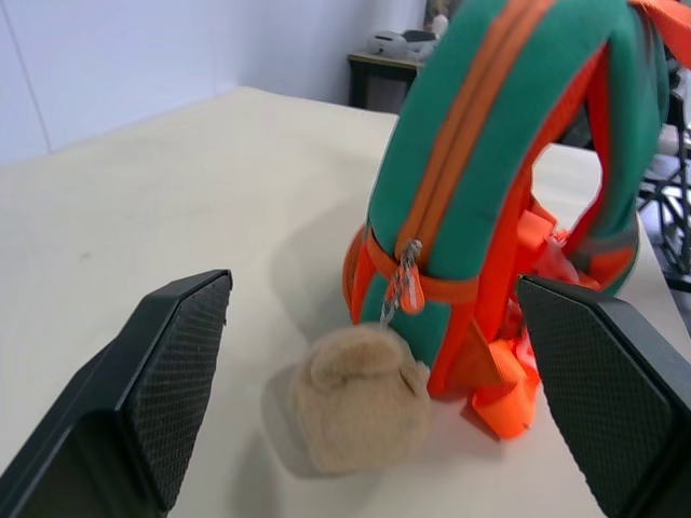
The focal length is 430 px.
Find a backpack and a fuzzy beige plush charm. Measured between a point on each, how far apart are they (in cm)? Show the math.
Backpack: pixel (457, 226), depth: about 16.8 cm
Fuzzy beige plush charm: pixel (382, 394), depth: about 17.8 cm
Difference in the image plane: about 7.5 cm
Depth difference = 17.8 - 16.8 = 1.0 cm
Straight-line distance = sqrt(difference in the image plane^2 + depth difference^2) = sqrt(7.5^2 + 1.0^2) = 7.6 cm
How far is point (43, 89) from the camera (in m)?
0.47
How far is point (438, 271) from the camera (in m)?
0.18
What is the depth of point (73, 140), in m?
0.51
